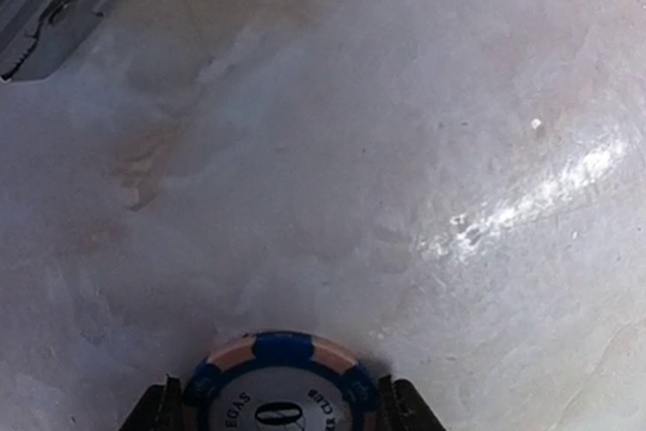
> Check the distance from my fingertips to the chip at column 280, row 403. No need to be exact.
5 millimeters
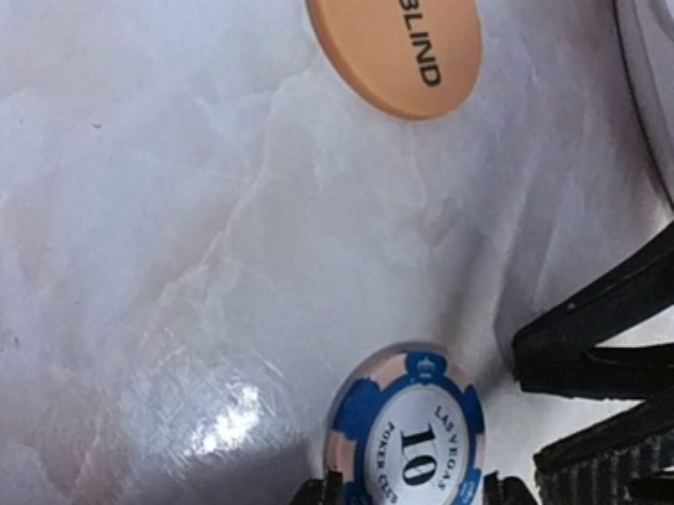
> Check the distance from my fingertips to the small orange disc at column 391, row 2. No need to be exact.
94 millimeters
